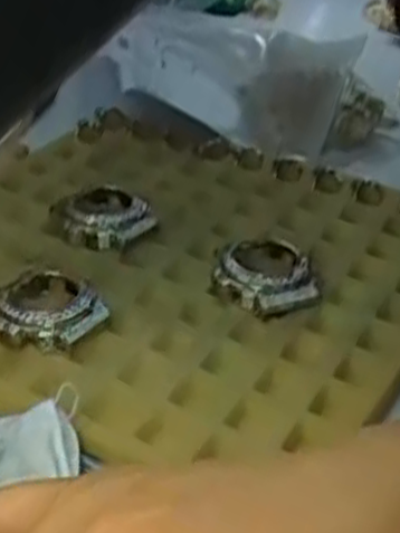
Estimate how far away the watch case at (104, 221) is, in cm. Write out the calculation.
Endpoints: (55, 217), (157, 218)
Physical size ≈ 5.3 cm
Size in the image = √((157 − 55)² + (218 − 217)²) = 102 px
Focal length ≈ 860 px
Distance = focal length × physical size ÷ size in the image = 860 × 5.3 ÷ 102 = 44.7 cm
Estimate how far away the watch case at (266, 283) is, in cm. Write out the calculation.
Endpoints: (212, 279), (316, 279)
Physical size ≈ 4.9 cm
Size in the image = 316 − 212 = 104 px
Distance = focal length × physical size ÷ size in the image = 860 × 4.9 ÷ 104 = 40.5 cm
